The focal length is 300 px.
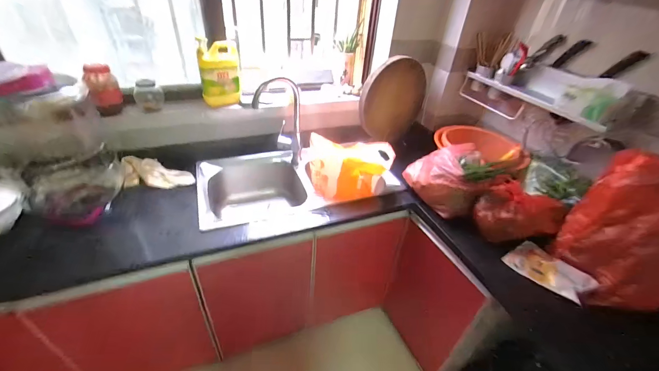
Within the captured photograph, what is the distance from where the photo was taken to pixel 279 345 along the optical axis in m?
1.211

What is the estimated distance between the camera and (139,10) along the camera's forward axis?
1094 mm

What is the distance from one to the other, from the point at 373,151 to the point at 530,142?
603 millimetres

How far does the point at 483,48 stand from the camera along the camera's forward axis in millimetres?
1249

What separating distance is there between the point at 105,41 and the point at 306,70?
81.4cm

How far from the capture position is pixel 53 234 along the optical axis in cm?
90.1

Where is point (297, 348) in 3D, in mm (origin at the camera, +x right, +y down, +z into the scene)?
(-131, 669, 1215)

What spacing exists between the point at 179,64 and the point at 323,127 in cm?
67.7

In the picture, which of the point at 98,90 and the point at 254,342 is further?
the point at 254,342

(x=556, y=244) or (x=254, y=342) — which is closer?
(x=556, y=244)

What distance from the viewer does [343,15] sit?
141.7cm

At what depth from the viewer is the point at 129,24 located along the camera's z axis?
3.610 ft

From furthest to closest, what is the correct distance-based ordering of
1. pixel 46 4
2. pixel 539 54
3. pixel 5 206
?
1. pixel 539 54
2. pixel 46 4
3. pixel 5 206

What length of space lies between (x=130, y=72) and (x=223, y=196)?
59.9 cm

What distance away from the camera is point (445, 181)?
981 mm

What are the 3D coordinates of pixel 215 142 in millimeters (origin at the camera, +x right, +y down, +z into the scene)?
(-463, -174, 1203)

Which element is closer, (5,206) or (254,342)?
(5,206)

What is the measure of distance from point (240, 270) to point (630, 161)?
1284 mm

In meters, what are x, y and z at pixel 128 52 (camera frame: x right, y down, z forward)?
(-0.770, -0.507, 1.132)

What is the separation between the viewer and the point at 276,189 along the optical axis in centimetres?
134.3

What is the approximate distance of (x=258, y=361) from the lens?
1.183 m

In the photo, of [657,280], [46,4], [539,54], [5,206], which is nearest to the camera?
[657,280]

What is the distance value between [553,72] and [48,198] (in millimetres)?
1721
